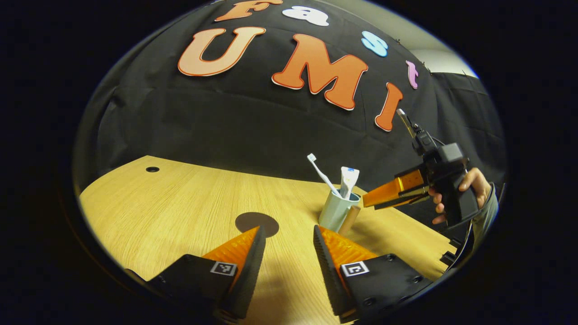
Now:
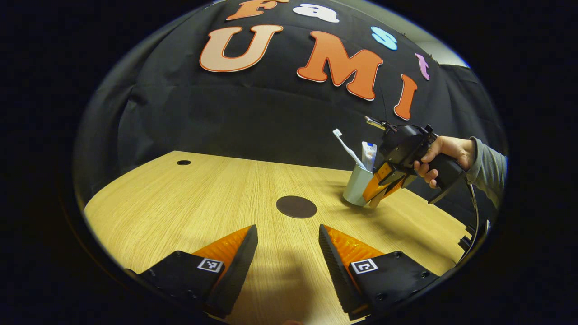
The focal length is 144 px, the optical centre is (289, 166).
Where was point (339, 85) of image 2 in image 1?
[317, 93]
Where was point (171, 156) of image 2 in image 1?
[143, 161]
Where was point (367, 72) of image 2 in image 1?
[349, 79]
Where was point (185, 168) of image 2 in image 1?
[153, 175]
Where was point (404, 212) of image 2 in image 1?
[382, 229]
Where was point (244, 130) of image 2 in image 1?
[212, 138]
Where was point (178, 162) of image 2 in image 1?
[147, 169]
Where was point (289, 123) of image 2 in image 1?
[259, 133]
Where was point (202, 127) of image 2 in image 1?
[172, 134]
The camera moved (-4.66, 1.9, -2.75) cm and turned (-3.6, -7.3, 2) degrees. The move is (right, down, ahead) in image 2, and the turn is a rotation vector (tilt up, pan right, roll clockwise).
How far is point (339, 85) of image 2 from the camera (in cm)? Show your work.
Match in image 1: (317, 93)
Lens distortion: too large to triangulate
Depth ≈ 46.1 cm
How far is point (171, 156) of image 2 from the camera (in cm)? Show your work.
Match in image 1: (143, 161)
Lens distortion: too large to triangulate
Depth ≈ 42.0 cm
